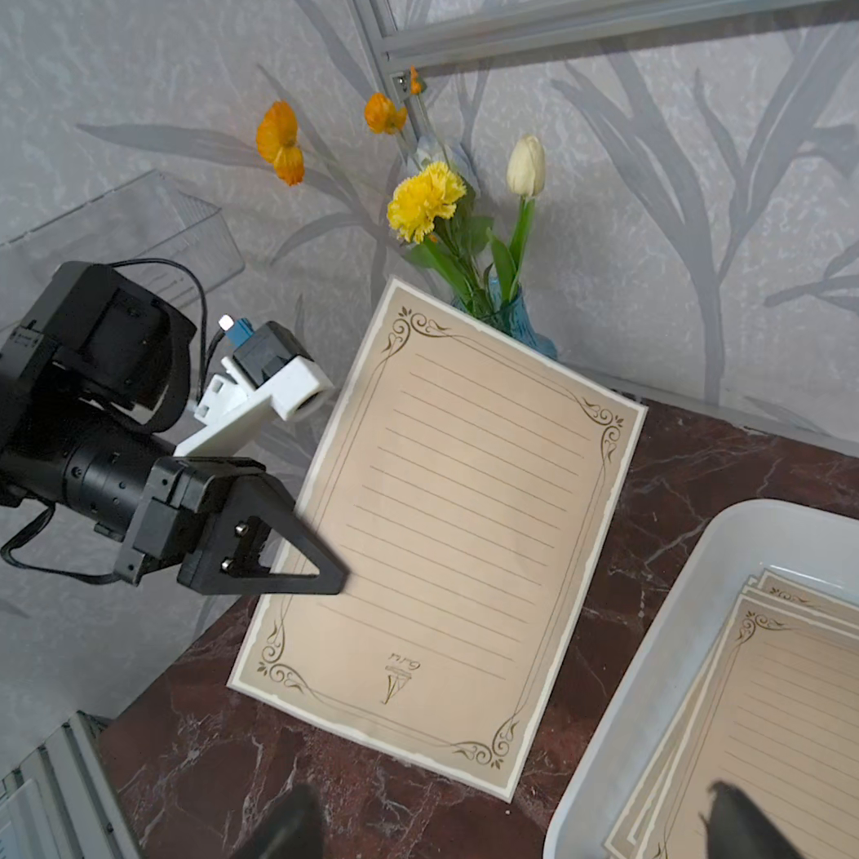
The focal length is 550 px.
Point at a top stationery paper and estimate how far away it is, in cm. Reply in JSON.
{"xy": [471, 460], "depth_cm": 33.8}
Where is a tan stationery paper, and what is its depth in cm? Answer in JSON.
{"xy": [835, 722], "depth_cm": 42.0}
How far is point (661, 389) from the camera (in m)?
0.744
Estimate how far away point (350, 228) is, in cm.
70.8
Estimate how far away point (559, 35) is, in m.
0.503
